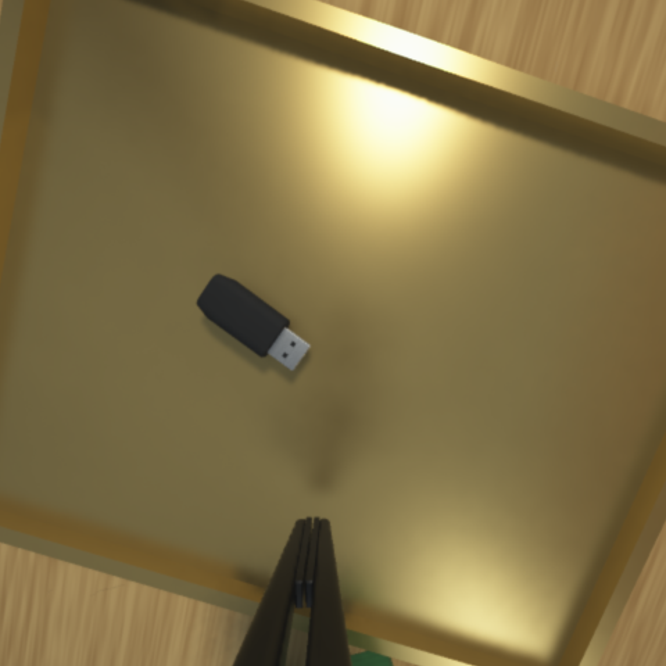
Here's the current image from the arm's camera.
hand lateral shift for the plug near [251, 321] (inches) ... 0.9 to the left
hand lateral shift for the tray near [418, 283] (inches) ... 1.6 to the right
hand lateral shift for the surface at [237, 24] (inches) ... 1.0 to the left
